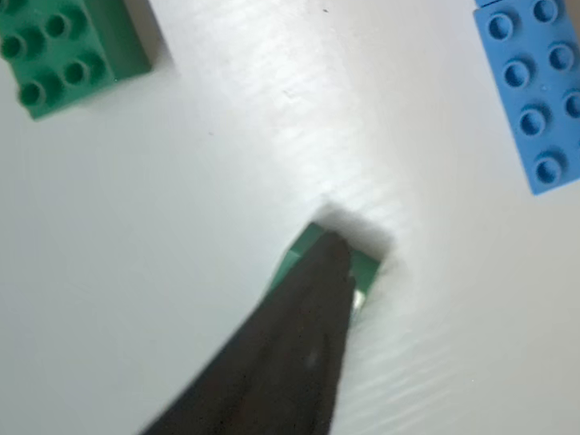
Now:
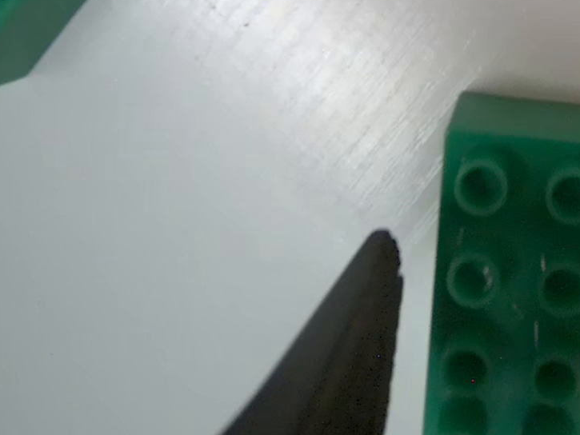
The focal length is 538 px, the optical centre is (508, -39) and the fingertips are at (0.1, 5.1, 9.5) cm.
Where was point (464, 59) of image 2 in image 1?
[344, 183]
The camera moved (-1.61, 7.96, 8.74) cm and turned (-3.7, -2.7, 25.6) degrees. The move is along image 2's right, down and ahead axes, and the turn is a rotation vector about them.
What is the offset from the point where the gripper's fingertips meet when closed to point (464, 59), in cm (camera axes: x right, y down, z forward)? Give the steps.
In image 1: (344, 183)
Lens distortion: small, but non-square pixels can throw off triangulation
Depth ≈ 12.0 cm
Right of the camera ≈ -1.0 cm
Down from the camera ≈ 2.0 cm
From the fingertips = (right, down, depth) - fingertips = (-1.0, 2.0, 12.0) - (0.1, 5.1, 9.5) = (-1.1, -3.1, 2.5) cm
Between the fingers? no
